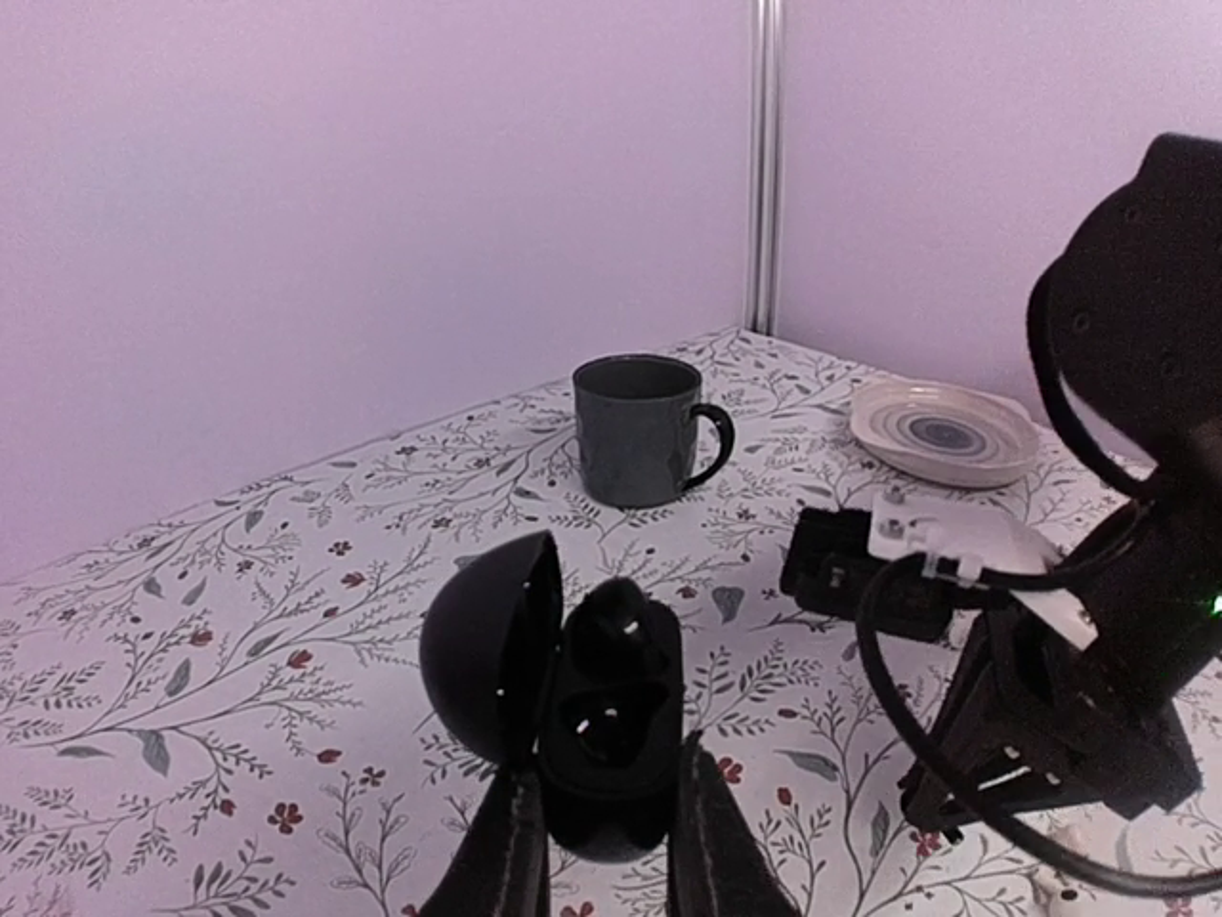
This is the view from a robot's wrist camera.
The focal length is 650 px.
Prompt: closer to camera: the mug or the black charging case?
Response: The black charging case.

Prompt: Would you say the mug is wider than 8 centimetres? (yes/no)
Response: Yes.

Prompt: Could you tell me how far apart the black charging case @ (575,698) and the mug @ (646,449) really are?
Response: ~34.6 centimetres.

